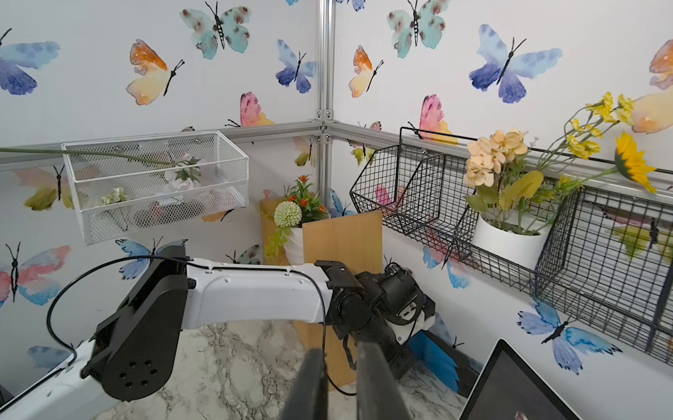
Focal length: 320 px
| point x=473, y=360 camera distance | 68.5 cm |
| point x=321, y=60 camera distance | 82.6 cm |
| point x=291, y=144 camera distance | 86.9 cm |
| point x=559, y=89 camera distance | 48.5 cm |
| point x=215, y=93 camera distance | 70.5 cm |
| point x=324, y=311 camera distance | 41.4 cm |
